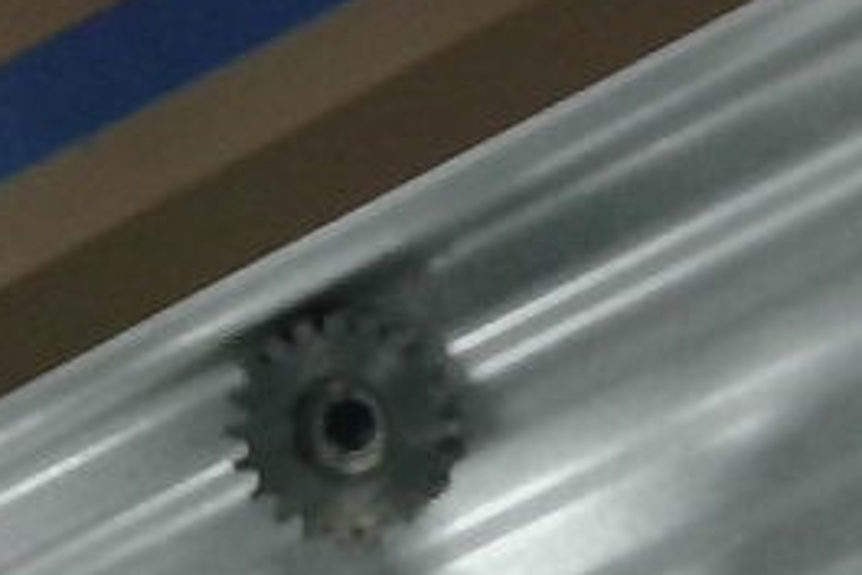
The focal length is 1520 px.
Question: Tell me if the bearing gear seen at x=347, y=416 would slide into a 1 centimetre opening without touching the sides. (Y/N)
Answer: N

